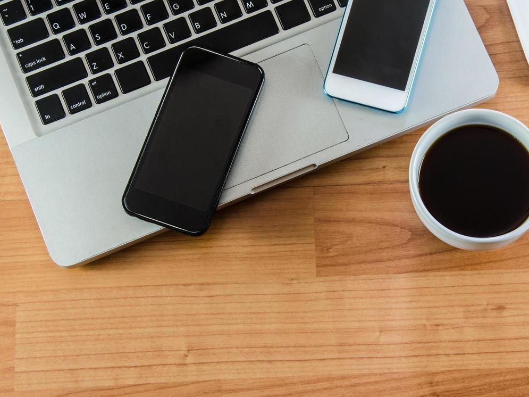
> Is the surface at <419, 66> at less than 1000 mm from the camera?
yes
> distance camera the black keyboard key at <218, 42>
622 mm from the camera.
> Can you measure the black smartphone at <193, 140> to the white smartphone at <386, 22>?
Approximately 157 mm.
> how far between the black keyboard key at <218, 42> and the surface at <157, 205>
Best guess: 121 mm.
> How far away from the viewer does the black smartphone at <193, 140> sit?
615 mm.
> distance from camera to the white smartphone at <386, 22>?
It's roughly 617 mm from the lens.
